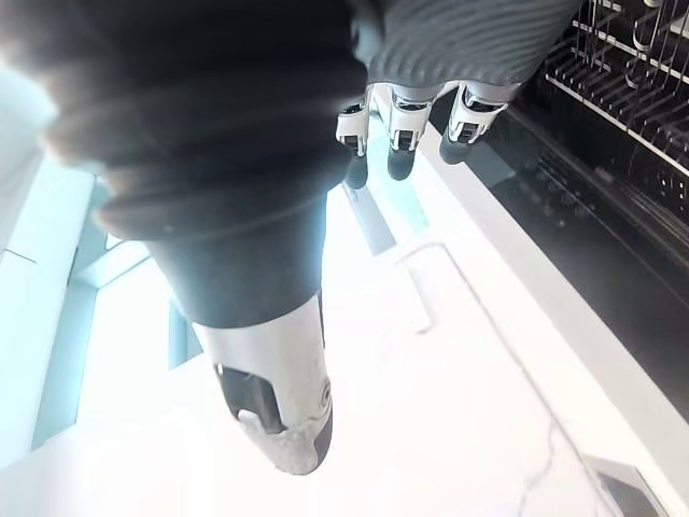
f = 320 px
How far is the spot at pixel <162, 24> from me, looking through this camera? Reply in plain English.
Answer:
Around 4.6 centimeters.
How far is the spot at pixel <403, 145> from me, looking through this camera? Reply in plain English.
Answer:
Around 17.0 centimeters.
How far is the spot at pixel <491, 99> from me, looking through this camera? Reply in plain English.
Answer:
Around 11.2 centimeters.
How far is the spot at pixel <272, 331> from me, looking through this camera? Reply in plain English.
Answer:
Around 6.7 centimeters.
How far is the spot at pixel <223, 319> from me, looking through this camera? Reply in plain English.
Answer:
Around 6.4 centimeters.
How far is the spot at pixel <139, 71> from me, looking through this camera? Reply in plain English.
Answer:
Around 4.5 centimeters.
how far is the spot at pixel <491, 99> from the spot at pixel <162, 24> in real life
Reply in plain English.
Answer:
Somewhere around 10.5 centimeters.
